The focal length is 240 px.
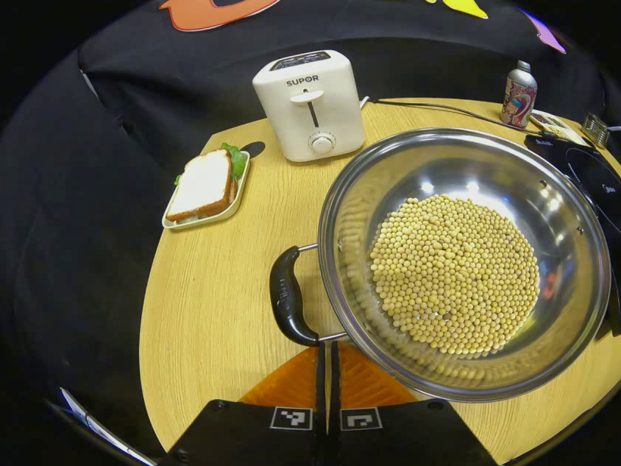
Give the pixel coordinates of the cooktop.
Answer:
[616,221]

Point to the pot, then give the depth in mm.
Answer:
[463, 262], 183 mm

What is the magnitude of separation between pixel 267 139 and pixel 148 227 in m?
0.433

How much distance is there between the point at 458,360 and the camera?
0.408 ft

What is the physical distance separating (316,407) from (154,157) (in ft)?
2.392

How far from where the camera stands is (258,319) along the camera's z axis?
21.3 cm

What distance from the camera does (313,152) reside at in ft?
0.981

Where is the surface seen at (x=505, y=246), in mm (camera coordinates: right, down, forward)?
(197, 12, 179)

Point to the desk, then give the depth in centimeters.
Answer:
[204, 325], 22.3 centimeters

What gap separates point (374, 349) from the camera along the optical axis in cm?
11.1

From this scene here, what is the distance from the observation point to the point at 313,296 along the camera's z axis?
0.215 meters

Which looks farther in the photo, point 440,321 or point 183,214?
point 183,214

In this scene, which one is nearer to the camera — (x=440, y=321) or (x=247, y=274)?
(x=440, y=321)

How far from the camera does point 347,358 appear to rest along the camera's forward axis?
0.360 ft

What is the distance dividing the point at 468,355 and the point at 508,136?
1.349 feet

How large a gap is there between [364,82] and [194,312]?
0.581 meters

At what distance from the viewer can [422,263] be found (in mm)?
194

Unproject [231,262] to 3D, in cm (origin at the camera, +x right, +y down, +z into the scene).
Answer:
(-9.3, 3.8, 26.3)

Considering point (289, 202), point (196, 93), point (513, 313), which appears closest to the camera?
point (513, 313)

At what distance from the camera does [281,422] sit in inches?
2.11
